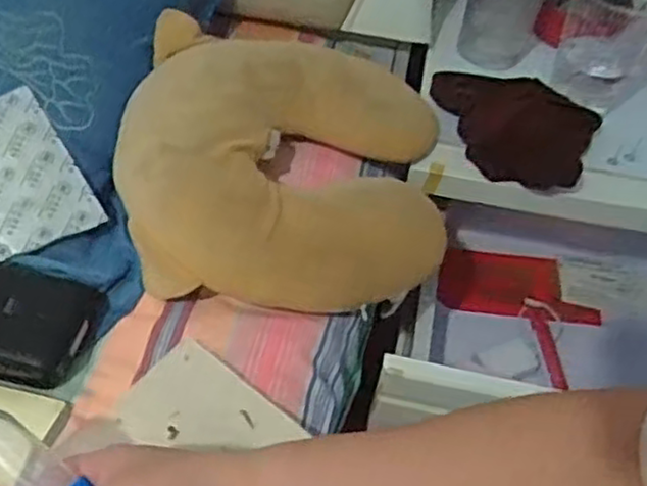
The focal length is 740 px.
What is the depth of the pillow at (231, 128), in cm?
63.8
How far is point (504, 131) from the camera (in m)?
0.687
